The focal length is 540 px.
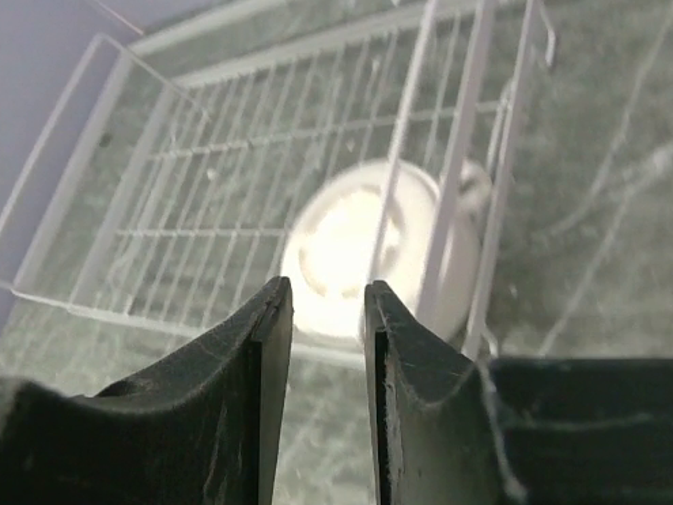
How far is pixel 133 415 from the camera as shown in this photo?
0.144 ft

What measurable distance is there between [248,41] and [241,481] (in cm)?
61.1

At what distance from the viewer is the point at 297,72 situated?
53.6 centimetres

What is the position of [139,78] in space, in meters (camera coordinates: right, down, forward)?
(-0.285, -0.251, 0.763)

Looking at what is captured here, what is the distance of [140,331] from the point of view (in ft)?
1.725

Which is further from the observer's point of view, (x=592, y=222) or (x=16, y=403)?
(x=592, y=222)

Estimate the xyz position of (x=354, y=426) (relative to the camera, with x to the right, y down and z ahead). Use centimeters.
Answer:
(1.1, 11.1, 34.8)

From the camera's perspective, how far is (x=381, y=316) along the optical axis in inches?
4.41

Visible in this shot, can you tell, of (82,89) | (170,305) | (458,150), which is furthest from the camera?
(82,89)

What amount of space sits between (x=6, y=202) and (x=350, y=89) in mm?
537

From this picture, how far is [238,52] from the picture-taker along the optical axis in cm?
62.2

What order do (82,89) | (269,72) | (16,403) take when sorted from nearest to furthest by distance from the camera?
(16,403) < (269,72) < (82,89)

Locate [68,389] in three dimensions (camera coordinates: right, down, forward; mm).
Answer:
(-277, 142, 563)

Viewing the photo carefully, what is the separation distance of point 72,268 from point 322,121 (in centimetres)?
38.5

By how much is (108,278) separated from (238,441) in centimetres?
55.4

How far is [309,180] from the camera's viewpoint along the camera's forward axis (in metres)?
0.462

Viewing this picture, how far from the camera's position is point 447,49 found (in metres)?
0.422

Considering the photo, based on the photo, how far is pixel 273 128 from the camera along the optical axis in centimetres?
52.1

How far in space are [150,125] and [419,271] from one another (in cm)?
48.0

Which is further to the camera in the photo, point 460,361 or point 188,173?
point 188,173

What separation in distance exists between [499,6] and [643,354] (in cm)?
28.2

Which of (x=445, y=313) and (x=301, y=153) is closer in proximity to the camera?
(x=445, y=313)

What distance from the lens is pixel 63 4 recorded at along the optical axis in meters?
0.770
